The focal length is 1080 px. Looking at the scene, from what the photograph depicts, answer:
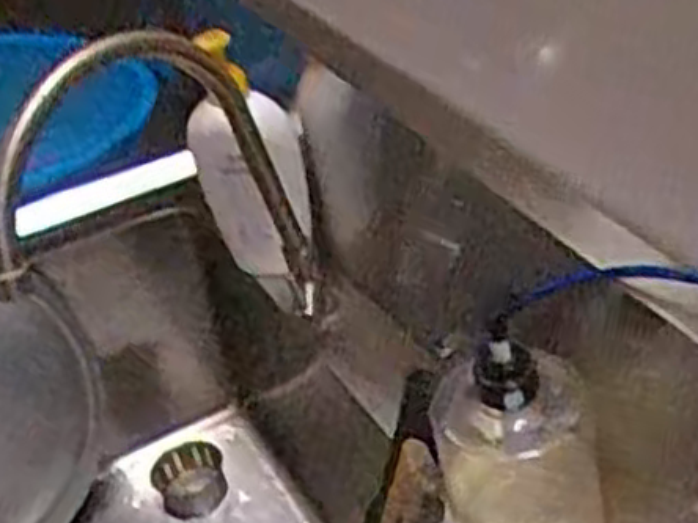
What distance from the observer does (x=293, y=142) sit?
2.892 ft

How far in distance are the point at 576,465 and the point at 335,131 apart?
31.7 centimetres

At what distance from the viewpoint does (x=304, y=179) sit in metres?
0.892

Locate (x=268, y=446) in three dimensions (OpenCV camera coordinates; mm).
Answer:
(-83, 193, 1134)

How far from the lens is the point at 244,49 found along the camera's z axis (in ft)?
2.854

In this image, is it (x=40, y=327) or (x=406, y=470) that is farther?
(x=40, y=327)

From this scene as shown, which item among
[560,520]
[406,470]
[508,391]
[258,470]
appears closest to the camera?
[508,391]

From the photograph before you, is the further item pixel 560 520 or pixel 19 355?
pixel 19 355

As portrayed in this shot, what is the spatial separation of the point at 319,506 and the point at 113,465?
215mm

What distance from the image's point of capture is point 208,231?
3.335ft

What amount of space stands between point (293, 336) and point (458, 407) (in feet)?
1.217

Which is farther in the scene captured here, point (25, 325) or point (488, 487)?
point (25, 325)

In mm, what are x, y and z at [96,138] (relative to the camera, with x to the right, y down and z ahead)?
(-292, -143, 1294)

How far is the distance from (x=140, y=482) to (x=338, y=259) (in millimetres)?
364

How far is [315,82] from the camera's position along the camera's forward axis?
0.798 metres

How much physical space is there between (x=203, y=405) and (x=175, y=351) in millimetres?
69

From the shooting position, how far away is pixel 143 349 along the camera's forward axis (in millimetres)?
1230

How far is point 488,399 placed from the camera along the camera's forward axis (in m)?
0.577

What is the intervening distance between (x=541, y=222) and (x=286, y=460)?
0.608 m

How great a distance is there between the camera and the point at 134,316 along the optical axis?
121.1cm

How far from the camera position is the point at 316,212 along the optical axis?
2.954 feet

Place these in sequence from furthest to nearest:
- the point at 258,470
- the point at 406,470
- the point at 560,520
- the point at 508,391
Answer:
the point at 258,470 → the point at 406,470 → the point at 560,520 → the point at 508,391

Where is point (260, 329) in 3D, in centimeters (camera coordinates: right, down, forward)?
(-7.9, 6.1, 98.0)
